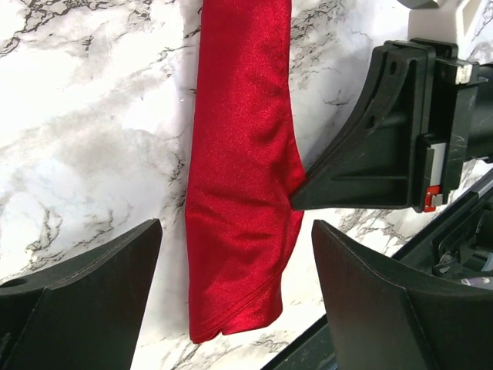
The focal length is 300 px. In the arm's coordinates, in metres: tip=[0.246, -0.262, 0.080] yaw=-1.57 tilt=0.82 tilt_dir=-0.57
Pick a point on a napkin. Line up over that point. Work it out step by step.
Napkin: at (243, 177)
Going straight down, the gripper lands at: (203, 206)
Gap right in the picture ≈ 0.022 m
Gap up in the picture ≈ 0.018 m
Picture right, in the arm's axes = (cos(yaw), sin(yaw)) = (cos(-1.57), sin(-1.57)) = (0.001, -1.000)
Picture up, in the arm's axes = (-sin(yaw), cos(yaw)) = (1.000, 0.001)
Move = gap right · picture right + gap up · picture up = 0.022 · (0.001, -1.000) + 0.018 · (1.000, 0.001) = (0.018, -0.022) m
New position = tip + move = (0.246, -0.262) + (0.018, -0.022) = (0.264, -0.284) m
Length of the move = √(0.018² + (-0.022)²) = 0.028 m
Lined up already (within 0.02 m)? 0.028 ≥ 0.02, so no
